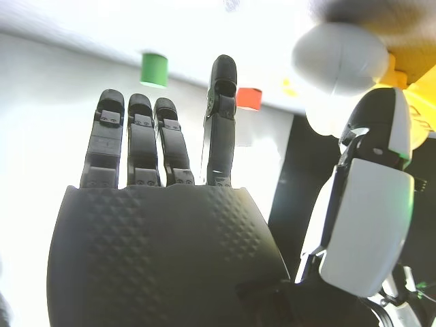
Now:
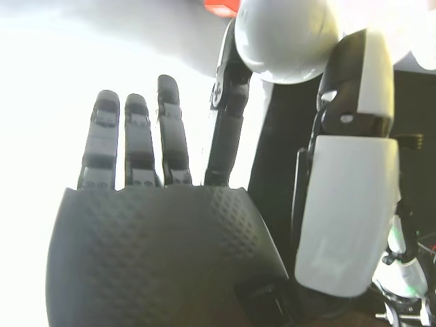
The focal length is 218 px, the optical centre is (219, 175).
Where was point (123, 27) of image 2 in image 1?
[180, 113]
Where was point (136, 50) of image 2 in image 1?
[187, 128]
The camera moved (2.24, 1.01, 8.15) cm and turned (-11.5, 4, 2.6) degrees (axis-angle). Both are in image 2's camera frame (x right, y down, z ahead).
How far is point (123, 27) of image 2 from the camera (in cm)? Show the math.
Same point in image 1: (180, 113)
Lens distortion: too large to triangulate
Depth ≈ 27.0 cm
